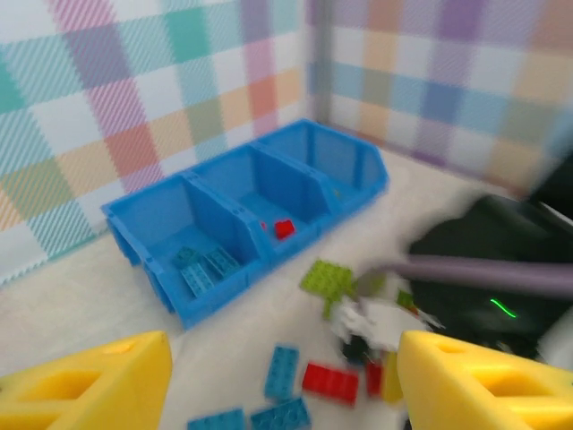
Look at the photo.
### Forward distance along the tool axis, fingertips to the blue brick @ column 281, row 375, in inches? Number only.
9.0

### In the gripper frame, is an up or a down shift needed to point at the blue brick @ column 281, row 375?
down

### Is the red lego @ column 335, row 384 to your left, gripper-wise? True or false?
false

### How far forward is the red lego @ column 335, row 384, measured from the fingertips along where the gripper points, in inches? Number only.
8.5

